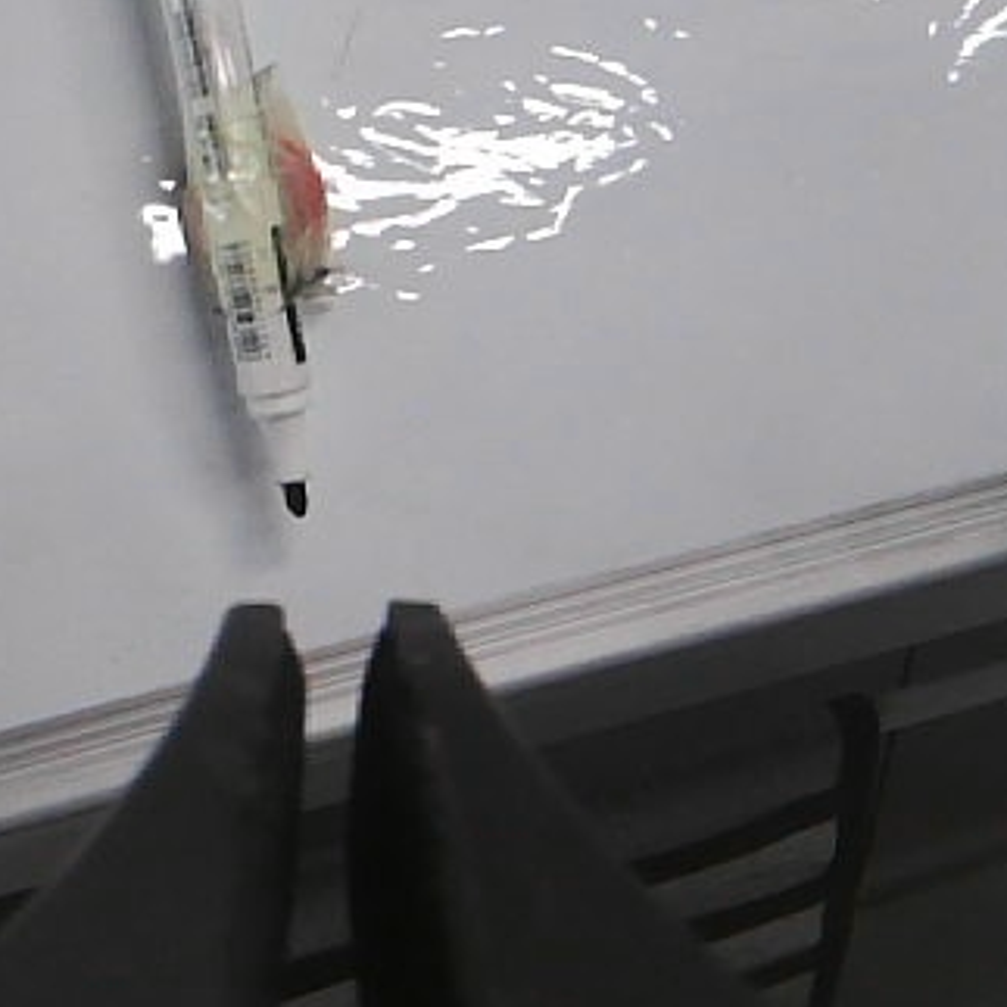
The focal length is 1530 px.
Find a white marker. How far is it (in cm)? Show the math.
Pixel: (229, 160)
Edges: (188, 178), (272, 165)
Size in pixels = sqrt((272 - 188)^2 + (178 - 165)^2) = 85 px
Real size: about 1.6 cm
Distance from the camera = focal length * real size / size in pixels = 1530 * 1.6 / 85 = 28.8 cm
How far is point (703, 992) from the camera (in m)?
0.069
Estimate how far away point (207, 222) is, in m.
0.293
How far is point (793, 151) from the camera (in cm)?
33.8
